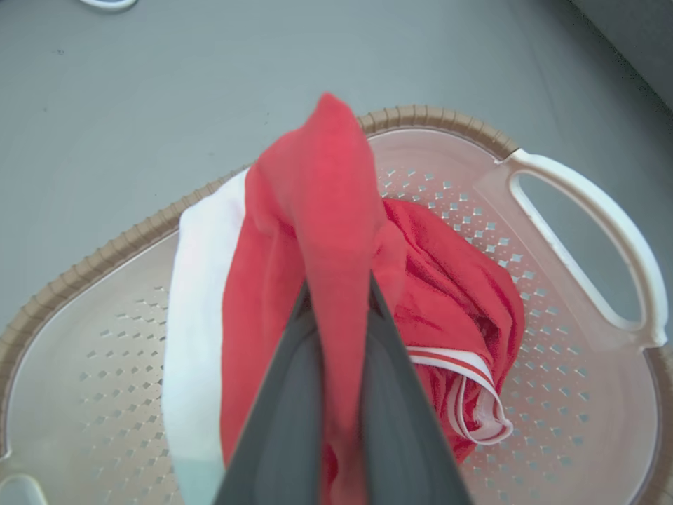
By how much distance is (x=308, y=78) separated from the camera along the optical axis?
360 mm

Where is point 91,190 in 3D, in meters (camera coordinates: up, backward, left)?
(0.061, -0.334, 0.240)

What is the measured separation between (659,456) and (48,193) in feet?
1.614

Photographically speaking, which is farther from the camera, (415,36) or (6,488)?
(415,36)

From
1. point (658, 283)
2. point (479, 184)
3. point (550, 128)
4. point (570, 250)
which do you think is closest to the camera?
point (658, 283)

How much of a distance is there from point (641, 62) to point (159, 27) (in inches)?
19.89

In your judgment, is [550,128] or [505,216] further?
[550,128]

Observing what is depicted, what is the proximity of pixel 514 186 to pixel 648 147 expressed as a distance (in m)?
0.299

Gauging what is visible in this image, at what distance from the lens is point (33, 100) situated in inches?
13.95

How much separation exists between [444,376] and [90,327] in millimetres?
206

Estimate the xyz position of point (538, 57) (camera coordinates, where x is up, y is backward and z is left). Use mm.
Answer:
(221, -366, -230)

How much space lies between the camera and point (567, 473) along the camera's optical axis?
175 mm

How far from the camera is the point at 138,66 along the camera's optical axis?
363mm

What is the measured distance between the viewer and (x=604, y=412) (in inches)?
6.79

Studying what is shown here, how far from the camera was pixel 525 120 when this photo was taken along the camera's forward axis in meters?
0.349

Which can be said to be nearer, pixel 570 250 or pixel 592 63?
pixel 570 250

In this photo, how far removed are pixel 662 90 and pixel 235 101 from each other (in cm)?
42.2

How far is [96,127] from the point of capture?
0.348 metres

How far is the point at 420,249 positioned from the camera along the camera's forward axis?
0.228 metres

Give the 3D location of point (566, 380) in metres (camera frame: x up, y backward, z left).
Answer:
(-0.077, -0.199, -0.139)

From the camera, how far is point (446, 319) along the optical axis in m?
0.210

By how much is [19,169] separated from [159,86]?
6.37 inches

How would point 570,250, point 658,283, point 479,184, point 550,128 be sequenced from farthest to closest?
point 550,128 → point 570,250 → point 479,184 → point 658,283
